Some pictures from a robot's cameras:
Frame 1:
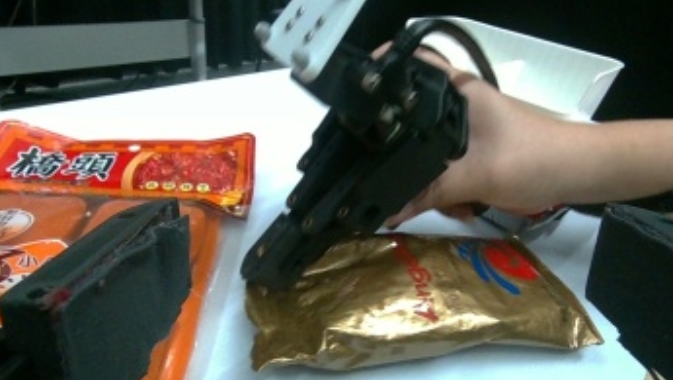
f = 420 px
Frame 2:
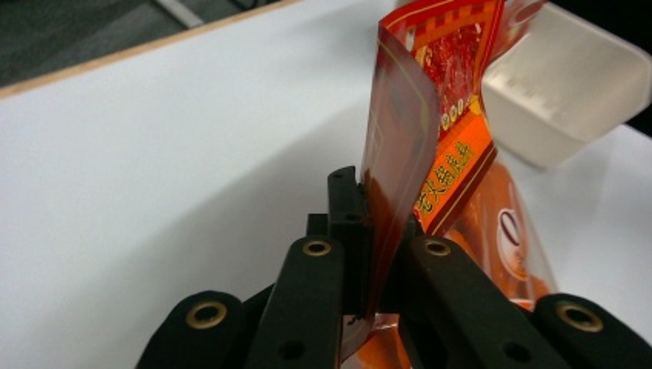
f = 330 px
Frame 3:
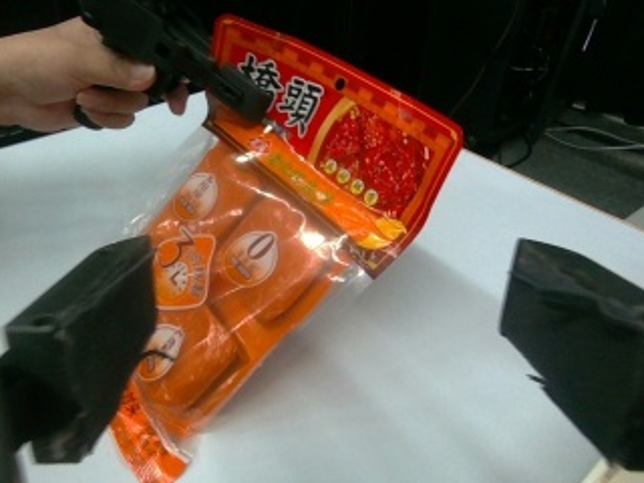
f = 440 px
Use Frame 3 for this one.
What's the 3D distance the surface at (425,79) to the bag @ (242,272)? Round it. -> about 1.43 meters
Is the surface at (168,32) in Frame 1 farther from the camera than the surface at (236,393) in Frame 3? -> yep
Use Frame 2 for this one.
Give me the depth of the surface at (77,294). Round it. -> about 0.18 meters
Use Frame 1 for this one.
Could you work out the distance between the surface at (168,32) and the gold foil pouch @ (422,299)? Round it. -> about 1.84 meters
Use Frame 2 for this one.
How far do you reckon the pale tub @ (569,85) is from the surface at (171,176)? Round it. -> about 0.42 meters
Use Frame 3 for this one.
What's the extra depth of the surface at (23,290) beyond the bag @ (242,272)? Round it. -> about 0.07 meters
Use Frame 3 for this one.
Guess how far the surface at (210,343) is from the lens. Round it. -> about 0.25 meters
